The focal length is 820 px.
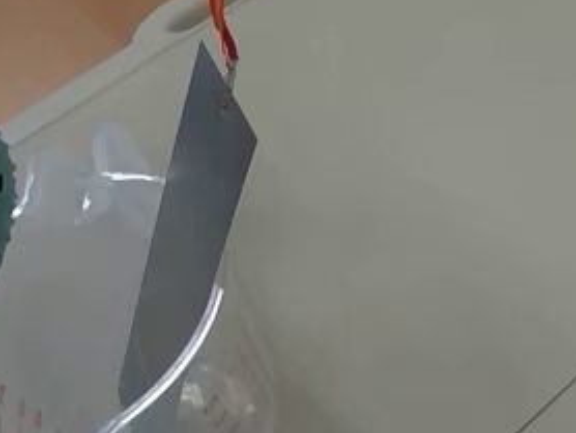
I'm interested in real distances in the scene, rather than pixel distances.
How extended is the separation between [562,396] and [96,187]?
17.0cm

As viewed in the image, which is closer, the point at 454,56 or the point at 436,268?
the point at 436,268

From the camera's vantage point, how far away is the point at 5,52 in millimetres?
783

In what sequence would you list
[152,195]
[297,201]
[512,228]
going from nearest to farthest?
[152,195]
[512,228]
[297,201]

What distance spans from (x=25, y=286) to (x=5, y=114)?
49.7cm

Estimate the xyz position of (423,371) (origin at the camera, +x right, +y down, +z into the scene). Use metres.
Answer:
(0.049, 0.056, 0.294)

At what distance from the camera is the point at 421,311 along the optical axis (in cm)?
30.7

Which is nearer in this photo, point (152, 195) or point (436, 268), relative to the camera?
point (152, 195)

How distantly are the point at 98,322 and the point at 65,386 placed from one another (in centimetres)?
2.4

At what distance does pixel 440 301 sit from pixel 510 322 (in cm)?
2.8

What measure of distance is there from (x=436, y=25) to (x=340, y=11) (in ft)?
0.165

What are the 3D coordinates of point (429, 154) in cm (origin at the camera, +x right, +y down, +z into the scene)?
(6.1, -2.7, 34.3)

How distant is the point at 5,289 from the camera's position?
273mm

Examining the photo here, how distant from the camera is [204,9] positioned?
0.434 m

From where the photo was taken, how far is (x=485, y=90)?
0.353 meters

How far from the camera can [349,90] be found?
373 millimetres

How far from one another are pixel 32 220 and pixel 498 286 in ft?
0.538

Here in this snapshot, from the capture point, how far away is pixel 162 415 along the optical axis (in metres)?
0.218

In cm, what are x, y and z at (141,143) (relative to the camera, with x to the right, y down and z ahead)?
(-6.5, -3.4, 38.3)

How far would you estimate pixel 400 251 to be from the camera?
1.059 ft

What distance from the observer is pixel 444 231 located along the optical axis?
0.322 m

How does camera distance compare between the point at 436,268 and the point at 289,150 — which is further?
the point at 289,150

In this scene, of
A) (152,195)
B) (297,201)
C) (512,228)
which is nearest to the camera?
(152,195)
